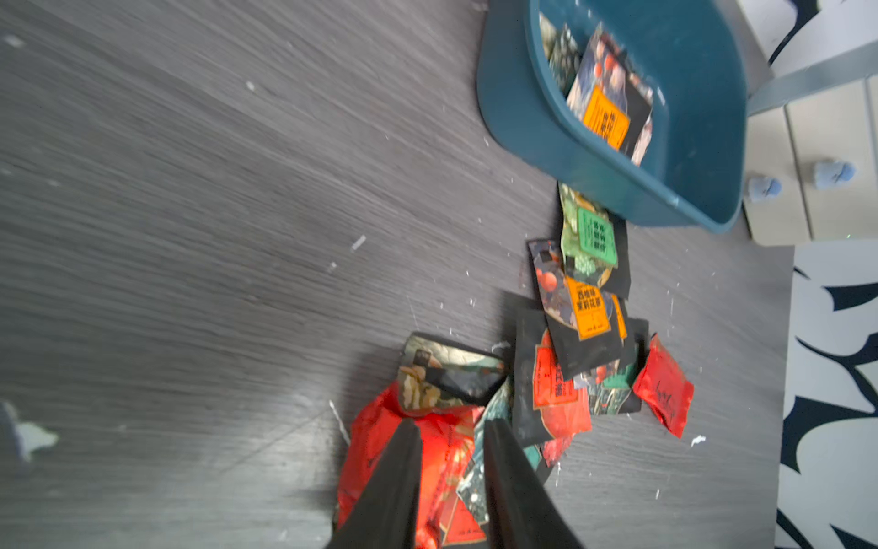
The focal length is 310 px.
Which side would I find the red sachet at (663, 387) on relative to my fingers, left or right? right
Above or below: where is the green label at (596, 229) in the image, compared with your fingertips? above
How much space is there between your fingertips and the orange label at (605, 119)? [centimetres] approx. 21.8 centimetres
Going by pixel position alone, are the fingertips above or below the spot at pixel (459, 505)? above
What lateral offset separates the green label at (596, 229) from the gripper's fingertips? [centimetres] right by 12.2 centimetres
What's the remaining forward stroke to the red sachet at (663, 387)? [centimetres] approx. 14.4 centimetres
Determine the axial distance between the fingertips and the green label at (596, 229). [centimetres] approx. 17.0 centimetres
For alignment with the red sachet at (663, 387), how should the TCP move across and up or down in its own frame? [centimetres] right by 20.3 centimetres and down by 13.4 centimetres
